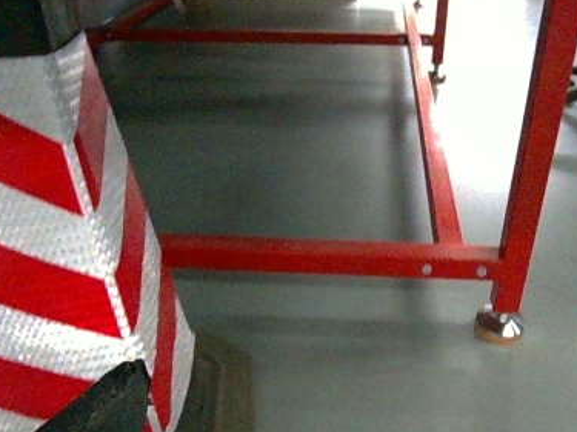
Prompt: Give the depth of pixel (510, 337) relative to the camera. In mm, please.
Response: 928

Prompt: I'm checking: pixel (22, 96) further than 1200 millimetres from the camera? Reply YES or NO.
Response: NO.

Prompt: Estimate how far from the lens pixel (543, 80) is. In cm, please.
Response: 73.2

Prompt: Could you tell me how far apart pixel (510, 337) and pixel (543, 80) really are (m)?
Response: 0.406

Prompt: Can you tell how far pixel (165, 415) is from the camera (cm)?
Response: 67.0

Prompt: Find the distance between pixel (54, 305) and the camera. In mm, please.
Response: 590

